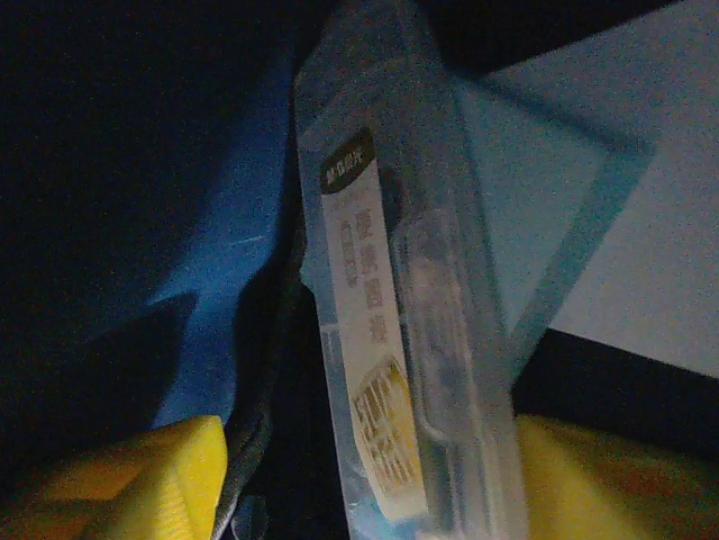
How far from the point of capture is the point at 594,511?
60mm

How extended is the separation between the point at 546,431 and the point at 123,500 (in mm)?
69

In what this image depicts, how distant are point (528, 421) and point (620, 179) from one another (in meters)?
0.047

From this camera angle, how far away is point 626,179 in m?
0.075

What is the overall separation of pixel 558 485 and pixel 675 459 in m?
0.018

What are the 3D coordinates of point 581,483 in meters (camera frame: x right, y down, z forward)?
(0.032, 0.031, 0.064)

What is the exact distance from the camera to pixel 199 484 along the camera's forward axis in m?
0.080

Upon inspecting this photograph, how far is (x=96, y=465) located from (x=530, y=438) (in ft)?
0.246

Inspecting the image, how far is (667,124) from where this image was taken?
0.069 metres

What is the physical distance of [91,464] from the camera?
7.1cm

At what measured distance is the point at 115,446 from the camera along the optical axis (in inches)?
2.99

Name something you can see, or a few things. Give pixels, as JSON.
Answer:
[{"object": "clear plastic case", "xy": [382, 281]}]

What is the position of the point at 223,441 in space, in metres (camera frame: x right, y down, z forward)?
(-0.029, 0.035, 0.093)

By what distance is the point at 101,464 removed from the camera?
71 millimetres

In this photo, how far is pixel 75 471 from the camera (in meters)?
0.069
